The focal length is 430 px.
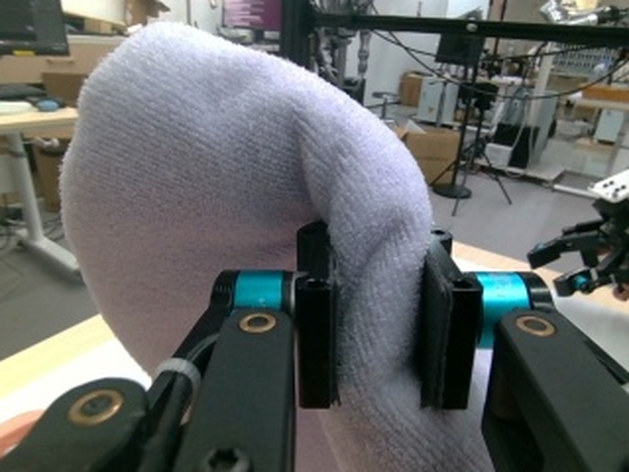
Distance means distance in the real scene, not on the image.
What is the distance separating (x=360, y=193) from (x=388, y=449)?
0.051m

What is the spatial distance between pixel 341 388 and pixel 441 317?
0.025m

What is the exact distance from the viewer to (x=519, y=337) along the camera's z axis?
0.220 feet

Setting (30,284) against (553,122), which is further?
(553,122)

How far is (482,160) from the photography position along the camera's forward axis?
127.51 inches

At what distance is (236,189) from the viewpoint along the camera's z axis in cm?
9.7

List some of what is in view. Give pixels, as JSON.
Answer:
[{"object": "towel", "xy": [236, 207]}]

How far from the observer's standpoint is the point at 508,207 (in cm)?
271.5

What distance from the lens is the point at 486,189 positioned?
118.94 inches

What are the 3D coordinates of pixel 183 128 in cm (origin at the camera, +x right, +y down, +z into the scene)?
(-2.9, -2.4, 9.5)

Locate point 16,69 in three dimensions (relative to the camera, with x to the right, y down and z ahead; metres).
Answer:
(-1.421, -0.794, 2.069)

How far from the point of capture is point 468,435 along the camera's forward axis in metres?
0.084

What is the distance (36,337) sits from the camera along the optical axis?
1.387 m

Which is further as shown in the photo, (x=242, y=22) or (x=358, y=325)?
(x=242, y=22)

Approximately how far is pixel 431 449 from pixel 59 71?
2.646m

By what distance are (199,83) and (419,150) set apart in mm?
2987

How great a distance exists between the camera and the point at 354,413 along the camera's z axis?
85 mm

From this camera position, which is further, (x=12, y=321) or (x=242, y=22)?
(x=242, y=22)
